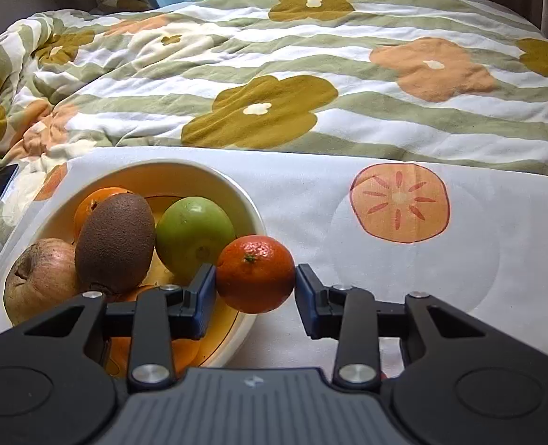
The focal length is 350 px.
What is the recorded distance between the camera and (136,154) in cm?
35.0

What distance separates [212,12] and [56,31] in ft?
2.036

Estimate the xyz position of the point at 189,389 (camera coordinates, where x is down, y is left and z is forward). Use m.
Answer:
(0.030, 0.014, 0.056)

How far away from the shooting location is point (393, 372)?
17.6 centimetres

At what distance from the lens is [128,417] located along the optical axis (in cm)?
4.7

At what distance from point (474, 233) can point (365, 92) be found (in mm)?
454

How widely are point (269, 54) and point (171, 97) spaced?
0.256 meters

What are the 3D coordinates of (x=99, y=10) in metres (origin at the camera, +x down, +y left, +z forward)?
(-0.972, 0.804, 1.262)

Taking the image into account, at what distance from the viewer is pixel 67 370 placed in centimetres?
5.3

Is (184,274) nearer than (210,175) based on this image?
Yes

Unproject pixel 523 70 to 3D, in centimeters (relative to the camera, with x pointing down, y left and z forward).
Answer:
(-34.7, -61.3, 63.3)

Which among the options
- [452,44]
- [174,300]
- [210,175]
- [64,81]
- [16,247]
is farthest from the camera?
[64,81]

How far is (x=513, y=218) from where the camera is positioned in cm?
23.8

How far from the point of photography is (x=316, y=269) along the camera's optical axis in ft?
0.788

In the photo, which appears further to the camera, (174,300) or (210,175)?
(210,175)

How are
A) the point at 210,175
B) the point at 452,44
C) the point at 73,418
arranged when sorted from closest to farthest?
the point at 73,418 → the point at 210,175 → the point at 452,44

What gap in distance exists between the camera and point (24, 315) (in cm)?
17.1

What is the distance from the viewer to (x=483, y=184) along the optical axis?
0.857 ft

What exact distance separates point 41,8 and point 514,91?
5.733ft

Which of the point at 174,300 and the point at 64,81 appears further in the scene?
the point at 64,81

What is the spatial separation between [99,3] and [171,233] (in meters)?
1.643

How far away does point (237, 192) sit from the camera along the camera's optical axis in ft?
0.791

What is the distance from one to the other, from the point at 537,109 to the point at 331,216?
24.54 inches
